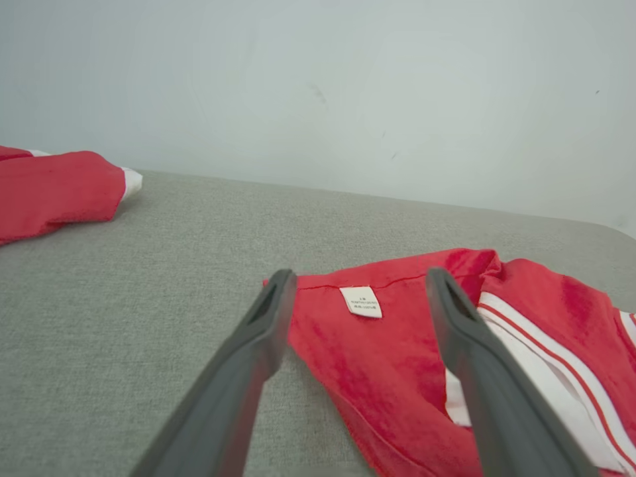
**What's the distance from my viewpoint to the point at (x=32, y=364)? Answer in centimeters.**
17.9 cm

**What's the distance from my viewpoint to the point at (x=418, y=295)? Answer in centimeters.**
25.4 cm

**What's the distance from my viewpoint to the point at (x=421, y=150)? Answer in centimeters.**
61.8 cm

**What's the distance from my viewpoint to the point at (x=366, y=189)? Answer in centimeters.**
65.4 cm

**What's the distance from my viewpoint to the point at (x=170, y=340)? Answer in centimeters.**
20.3 cm

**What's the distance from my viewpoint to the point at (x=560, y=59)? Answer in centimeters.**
54.4 cm

